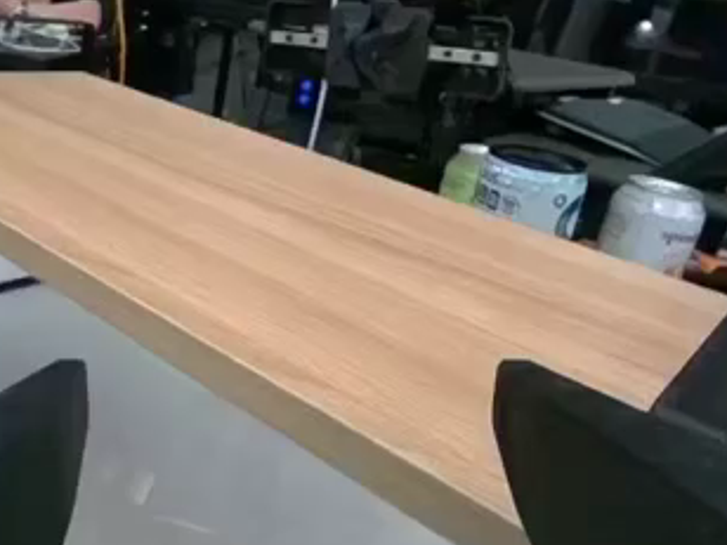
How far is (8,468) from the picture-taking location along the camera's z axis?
0.072 m

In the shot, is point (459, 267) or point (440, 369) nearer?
point (440, 369)

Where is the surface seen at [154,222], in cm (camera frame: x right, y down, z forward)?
(-6.7, -1.6, 23.8)

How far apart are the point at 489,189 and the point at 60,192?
0.265 metres

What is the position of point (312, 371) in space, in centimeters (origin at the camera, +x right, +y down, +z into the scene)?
(-1.2, 2.2, 17.5)

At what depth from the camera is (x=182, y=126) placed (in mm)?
372

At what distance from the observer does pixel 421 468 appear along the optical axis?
0.153 metres

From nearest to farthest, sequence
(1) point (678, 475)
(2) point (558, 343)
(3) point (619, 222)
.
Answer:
(1) point (678, 475) → (2) point (558, 343) → (3) point (619, 222)

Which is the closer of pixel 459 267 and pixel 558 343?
pixel 558 343

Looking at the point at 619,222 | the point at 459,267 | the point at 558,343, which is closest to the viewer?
the point at 558,343

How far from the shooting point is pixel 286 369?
0.570ft

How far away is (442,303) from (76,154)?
16.0 centimetres

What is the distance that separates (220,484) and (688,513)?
0.309 meters

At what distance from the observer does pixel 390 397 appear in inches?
6.83

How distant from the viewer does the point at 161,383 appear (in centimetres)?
42.6

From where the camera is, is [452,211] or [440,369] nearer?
[440,369]

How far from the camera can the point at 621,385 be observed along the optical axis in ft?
0.675

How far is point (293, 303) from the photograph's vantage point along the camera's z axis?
20.5cm

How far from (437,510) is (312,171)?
21.3 centimetres

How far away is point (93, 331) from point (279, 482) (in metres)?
0.170

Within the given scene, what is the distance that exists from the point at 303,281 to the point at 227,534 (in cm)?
16.1

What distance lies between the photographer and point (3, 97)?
358 mm

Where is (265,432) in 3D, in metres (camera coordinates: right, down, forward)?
(-0.053, 0.085, 0.405)
